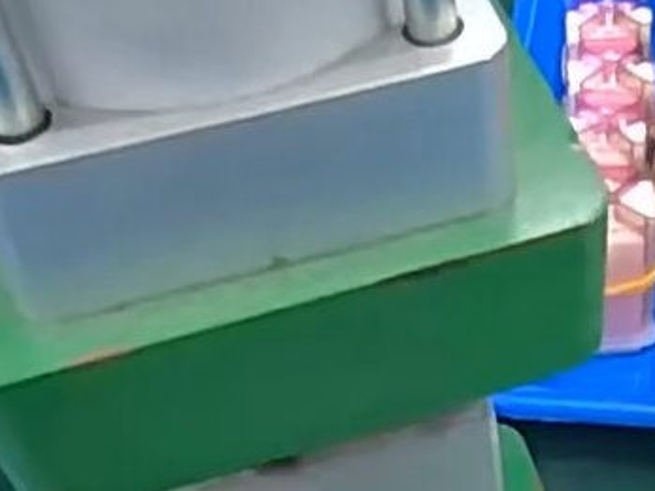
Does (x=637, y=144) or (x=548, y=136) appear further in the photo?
(x=637, y=144)

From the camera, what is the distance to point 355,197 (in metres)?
0.173

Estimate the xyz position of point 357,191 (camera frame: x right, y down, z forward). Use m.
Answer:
(0.004, -0.008, 0.173)

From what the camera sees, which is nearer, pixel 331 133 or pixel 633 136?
pixel 331 133

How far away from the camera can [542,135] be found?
0.184 m

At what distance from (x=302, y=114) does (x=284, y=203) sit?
0.015 m

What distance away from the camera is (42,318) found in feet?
0.575

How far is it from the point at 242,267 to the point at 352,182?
20 millimetres

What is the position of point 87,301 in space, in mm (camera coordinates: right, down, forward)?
(-34, 8, 176)

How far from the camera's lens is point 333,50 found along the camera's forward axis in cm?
16.3

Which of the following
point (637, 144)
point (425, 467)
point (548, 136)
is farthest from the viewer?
point (637, 144)

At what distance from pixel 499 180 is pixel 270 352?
0.134 feet

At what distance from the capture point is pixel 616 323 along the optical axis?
43.6cm

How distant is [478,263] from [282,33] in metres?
0.043

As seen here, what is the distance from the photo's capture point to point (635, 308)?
0.432 meters

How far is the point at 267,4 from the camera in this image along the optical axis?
15.5 cm

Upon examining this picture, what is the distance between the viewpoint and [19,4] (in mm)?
156

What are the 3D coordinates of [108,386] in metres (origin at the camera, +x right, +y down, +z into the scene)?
(-0.029, 0.019, 0.168)

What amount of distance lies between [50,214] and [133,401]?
28 mm

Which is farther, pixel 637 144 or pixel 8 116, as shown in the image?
pixel 637 144

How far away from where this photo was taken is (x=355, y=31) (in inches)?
6.45

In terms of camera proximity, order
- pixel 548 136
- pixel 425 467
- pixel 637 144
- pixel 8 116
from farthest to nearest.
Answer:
pixel 637 144 → pixel 425 467 → pixel 548 136 → pixel 8 116

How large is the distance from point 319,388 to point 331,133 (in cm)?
4.0
